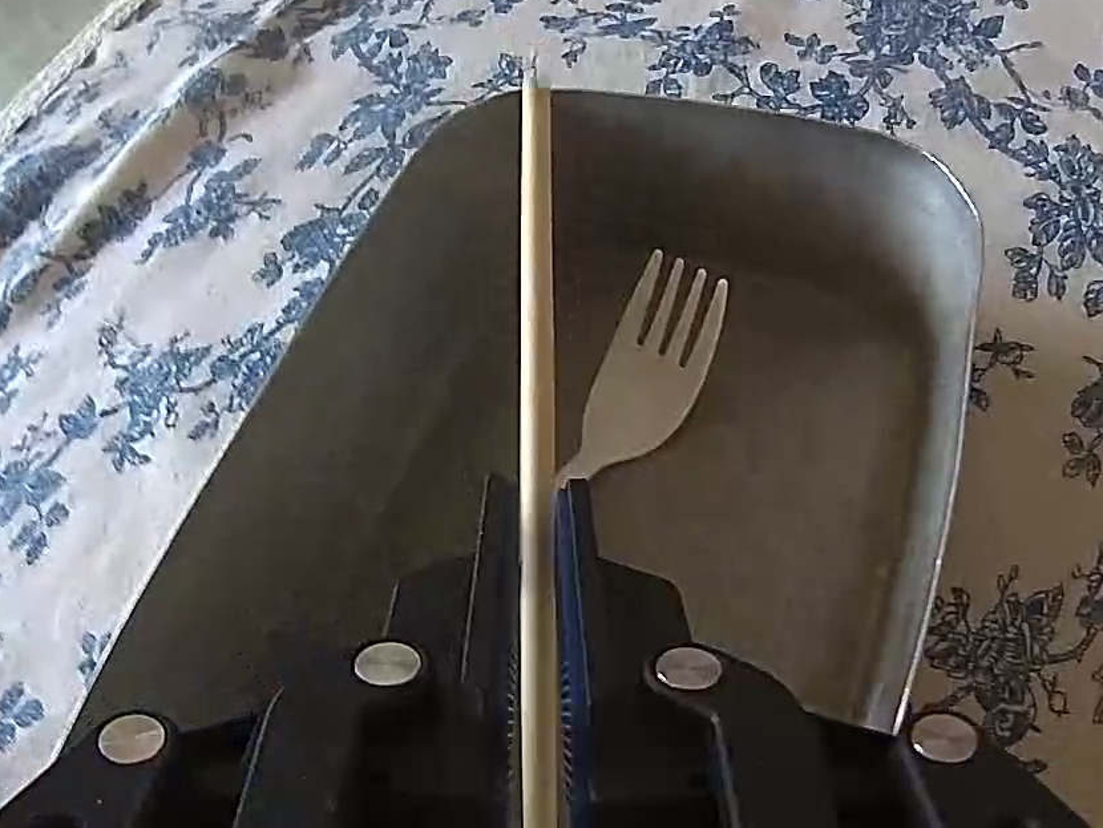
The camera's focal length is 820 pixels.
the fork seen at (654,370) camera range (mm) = 187
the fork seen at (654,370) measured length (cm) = 5.2
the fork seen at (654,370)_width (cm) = 2.3
